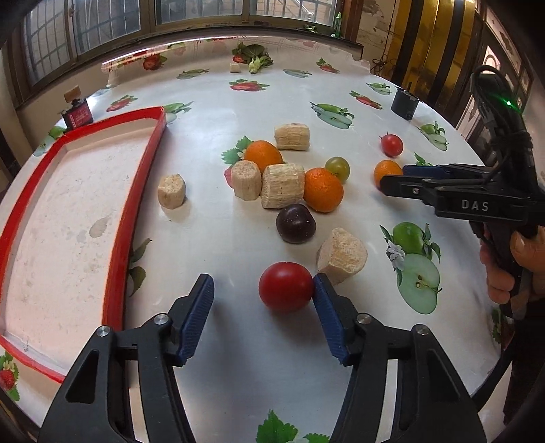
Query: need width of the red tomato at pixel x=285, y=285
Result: 1.2 in
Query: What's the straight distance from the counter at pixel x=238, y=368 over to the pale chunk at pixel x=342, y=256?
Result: 3.6 in
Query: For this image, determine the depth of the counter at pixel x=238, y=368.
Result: 4.0 in
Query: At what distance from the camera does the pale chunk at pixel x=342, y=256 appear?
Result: 4.6 in
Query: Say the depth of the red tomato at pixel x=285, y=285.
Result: 4.1 in
